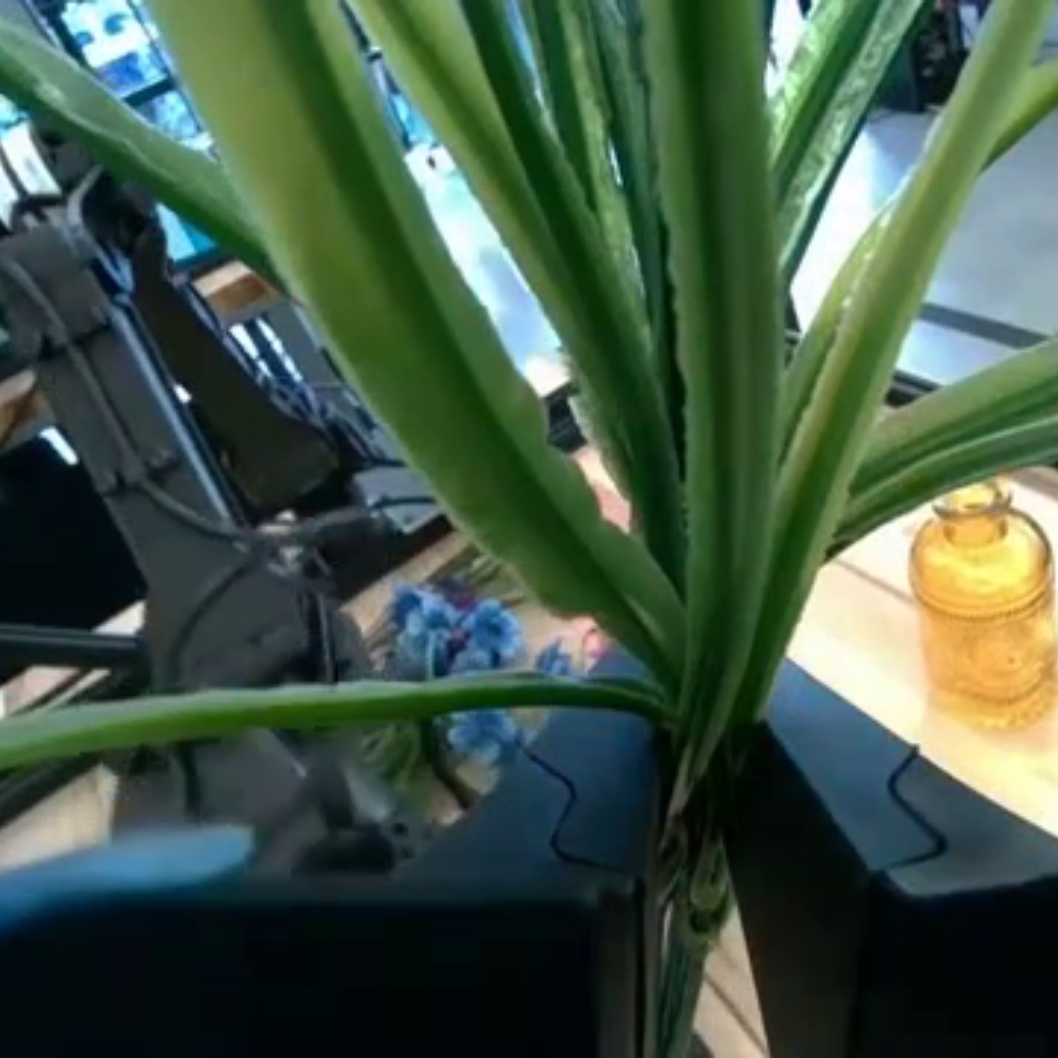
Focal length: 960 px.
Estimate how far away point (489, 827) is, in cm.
6.3
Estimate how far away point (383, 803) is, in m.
0.376
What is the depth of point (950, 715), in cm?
47.8
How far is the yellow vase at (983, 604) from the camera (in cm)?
41.5
